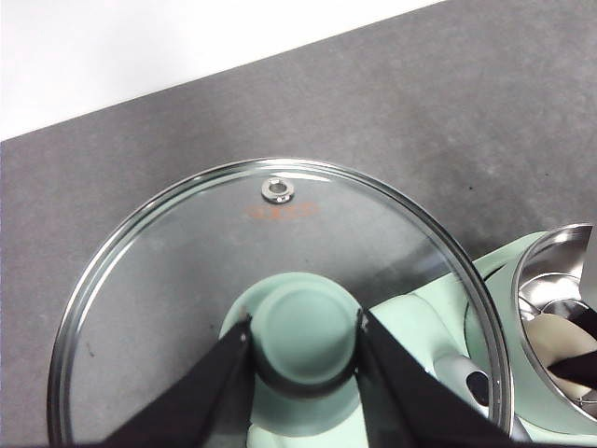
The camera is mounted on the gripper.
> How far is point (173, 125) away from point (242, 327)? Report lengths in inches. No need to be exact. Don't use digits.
eighteen inches
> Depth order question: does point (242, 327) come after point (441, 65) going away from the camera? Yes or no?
no
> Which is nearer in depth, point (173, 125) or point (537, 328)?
point (537, 328)
